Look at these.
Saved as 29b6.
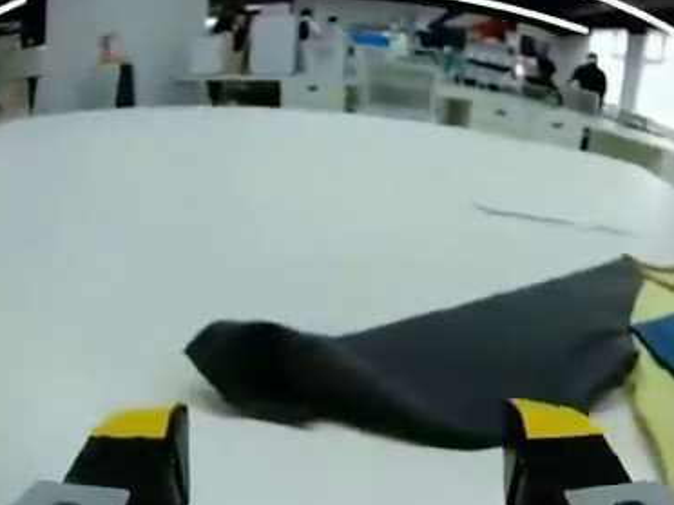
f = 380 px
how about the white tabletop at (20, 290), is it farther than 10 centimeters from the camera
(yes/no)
Yes.

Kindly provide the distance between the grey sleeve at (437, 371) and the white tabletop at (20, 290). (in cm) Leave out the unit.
33.7

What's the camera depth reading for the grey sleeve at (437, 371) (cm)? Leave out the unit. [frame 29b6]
21.8

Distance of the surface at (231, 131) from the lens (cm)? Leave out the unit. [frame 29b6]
75.5

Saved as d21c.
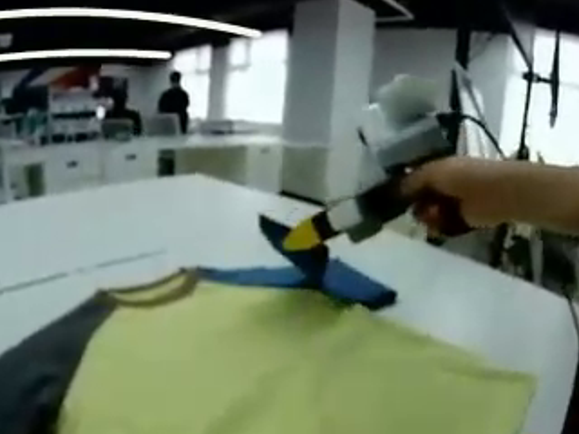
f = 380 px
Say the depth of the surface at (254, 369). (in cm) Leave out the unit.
30.4

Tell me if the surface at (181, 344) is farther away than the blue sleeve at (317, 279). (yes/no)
No.

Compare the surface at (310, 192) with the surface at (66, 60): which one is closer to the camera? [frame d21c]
surface at (310, 192)

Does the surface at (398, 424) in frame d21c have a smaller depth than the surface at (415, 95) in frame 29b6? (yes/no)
Yes.

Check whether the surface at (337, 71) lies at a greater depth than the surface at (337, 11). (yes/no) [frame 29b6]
No.

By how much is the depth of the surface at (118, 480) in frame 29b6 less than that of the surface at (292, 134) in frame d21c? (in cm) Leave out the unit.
470.5

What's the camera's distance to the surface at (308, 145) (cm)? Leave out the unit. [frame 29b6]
68.0

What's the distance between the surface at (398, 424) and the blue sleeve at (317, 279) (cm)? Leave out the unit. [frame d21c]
21.2

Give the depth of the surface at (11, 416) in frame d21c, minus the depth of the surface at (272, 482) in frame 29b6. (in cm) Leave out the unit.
4.7

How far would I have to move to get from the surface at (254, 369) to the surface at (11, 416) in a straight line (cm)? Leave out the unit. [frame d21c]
20.7

